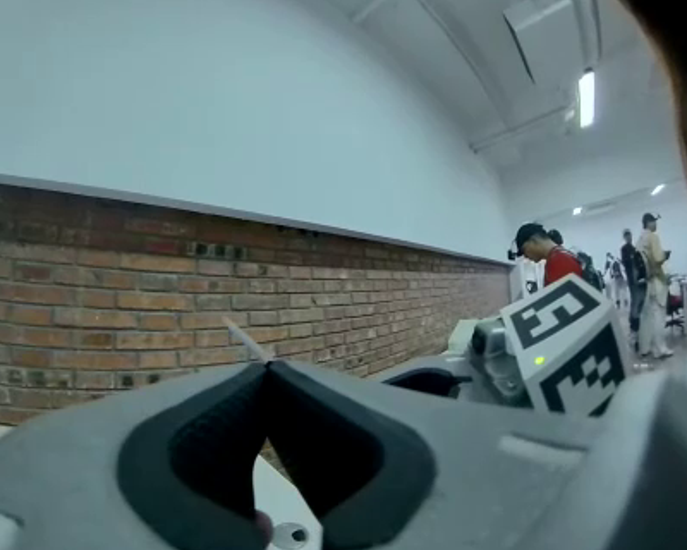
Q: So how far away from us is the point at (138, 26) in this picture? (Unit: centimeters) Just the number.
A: 44.2
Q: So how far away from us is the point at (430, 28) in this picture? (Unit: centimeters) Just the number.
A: 179.1
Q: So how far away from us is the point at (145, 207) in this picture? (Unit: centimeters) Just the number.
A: 62.0
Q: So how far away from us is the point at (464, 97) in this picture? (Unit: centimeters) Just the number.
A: 274.8
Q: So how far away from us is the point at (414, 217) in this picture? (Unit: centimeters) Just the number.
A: 158.4
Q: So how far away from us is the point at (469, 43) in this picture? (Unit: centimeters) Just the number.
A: 205.5
